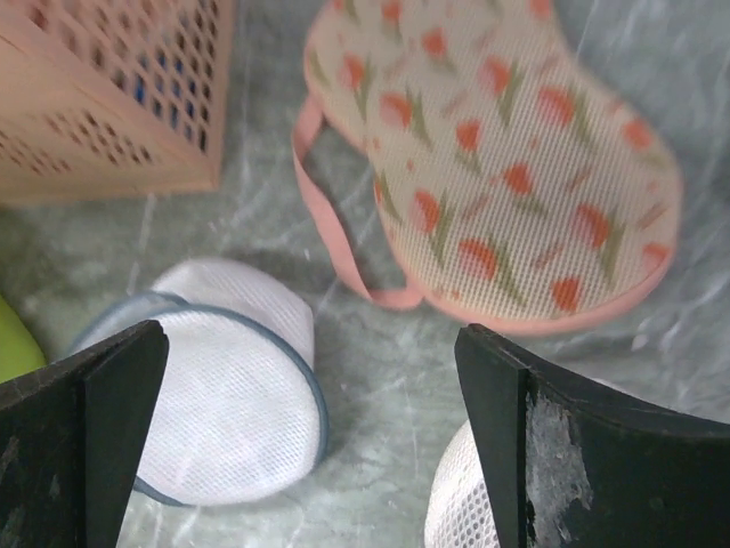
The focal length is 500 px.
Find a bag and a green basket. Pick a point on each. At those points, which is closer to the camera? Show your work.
Bag: pixel (530, 185), depth: about 31.5 cm
Green basket: pixel (2, 333), depth: about 41.4 cm
Depths: 31.5 < 41.4
Closer to the camera: bag
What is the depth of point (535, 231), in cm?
30.3
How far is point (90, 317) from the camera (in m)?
0.452
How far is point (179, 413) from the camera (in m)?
0.345
